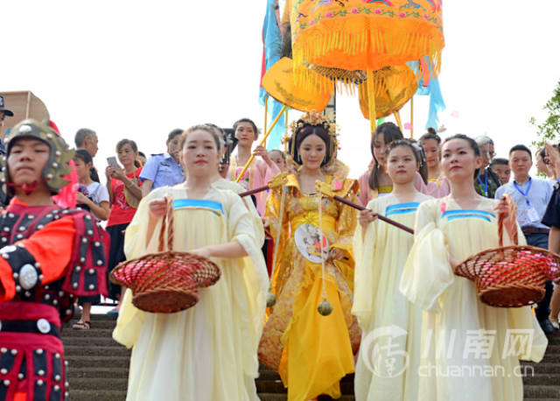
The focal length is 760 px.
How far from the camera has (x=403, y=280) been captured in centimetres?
487

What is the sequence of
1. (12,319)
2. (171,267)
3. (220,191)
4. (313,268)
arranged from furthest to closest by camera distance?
(313,268) > (220,191) > (171,267) > (12,319)

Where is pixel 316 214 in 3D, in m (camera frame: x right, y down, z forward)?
(0.30, 0.11, 6.23)

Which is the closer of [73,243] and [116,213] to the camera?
[73,243]

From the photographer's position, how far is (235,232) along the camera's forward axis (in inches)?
189

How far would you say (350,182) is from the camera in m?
6.40

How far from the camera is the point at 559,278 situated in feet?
14.2

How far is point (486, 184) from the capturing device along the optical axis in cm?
767

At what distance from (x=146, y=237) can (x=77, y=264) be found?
137cm

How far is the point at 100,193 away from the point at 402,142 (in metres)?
3.13

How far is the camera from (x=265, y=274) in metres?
4.86

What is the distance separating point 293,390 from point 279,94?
4.24 meters

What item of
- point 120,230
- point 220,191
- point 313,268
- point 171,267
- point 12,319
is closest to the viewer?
point 12,319

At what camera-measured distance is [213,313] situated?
465 cm

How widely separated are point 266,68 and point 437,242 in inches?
217

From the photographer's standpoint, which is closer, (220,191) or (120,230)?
(220,191)

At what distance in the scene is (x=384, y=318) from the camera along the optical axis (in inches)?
215

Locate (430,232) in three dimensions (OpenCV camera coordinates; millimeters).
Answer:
(940, 199, 4754)

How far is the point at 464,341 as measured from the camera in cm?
450

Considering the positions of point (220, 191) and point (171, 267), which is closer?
point (171, 267)

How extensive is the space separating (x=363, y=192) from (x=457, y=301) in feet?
7.09

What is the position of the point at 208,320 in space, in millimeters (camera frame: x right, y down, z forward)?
(-431, 728, 4617)

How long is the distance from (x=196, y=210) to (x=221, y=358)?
93 cm
